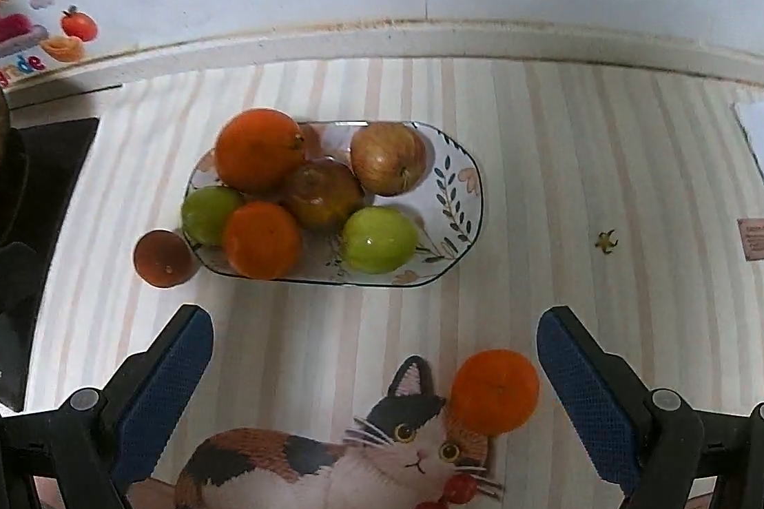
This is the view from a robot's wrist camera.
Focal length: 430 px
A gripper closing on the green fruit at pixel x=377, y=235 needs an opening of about 5.8 cm.
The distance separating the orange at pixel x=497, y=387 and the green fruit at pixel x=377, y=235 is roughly 14.3 cm.
